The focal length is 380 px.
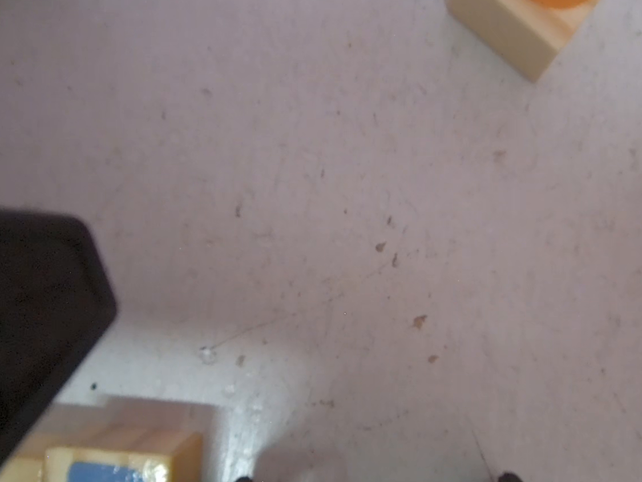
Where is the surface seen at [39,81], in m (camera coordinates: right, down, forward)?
(-0.074, -0.039, 0.121)

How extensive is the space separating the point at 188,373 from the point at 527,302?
0.299 feet

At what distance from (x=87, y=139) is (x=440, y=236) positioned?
9.8cm

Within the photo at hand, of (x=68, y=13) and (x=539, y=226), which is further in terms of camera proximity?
(x=68, y=13)

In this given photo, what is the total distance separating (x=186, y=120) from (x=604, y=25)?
11.3 centimetres

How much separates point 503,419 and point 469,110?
0.249ft

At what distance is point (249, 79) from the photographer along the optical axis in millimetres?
111

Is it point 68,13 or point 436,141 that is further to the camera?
point 68,13

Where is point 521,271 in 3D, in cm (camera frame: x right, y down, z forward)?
(5.2, 0.7, 9.3)

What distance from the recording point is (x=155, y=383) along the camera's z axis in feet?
0.352

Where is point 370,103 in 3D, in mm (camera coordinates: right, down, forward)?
(14, -34, 104)

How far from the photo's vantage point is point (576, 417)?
87 millimetres

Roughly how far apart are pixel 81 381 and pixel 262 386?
49 mm

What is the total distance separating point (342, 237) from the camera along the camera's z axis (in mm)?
102

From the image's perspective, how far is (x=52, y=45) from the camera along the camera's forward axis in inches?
4.77

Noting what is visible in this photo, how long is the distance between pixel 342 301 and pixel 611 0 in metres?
0.103

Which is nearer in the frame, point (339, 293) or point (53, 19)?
point (339, 293)

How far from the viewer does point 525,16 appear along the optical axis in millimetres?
86

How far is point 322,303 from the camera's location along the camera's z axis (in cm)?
10.1

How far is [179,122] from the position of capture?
0.370 ft

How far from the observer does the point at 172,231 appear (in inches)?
4.34
